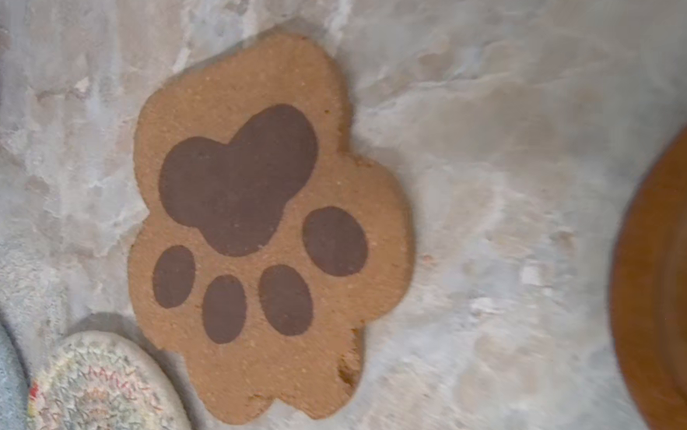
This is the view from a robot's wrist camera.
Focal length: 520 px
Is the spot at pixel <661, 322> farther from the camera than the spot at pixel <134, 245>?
No
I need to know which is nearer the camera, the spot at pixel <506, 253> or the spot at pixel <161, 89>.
The spot at pixel <506, 253>, by the look of it.
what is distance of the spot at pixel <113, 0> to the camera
The depth is 22.3 cm.
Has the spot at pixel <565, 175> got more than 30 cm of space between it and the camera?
No
